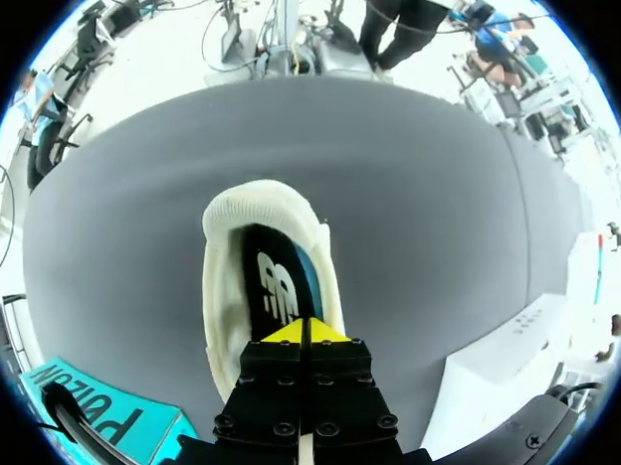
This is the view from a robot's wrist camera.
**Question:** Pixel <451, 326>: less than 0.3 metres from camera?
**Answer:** yes

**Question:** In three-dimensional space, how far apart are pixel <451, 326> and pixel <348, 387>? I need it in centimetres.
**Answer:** Approximately 21.9 centimetres.

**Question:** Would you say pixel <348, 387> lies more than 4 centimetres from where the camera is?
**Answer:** yes

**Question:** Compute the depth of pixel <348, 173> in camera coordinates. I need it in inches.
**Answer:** About 7.9 inches from the camera.

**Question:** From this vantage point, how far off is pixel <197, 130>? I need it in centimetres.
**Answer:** Around 19.0 centimetres.

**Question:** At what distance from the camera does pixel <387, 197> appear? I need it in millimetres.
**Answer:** Maybe 202 millimetres.

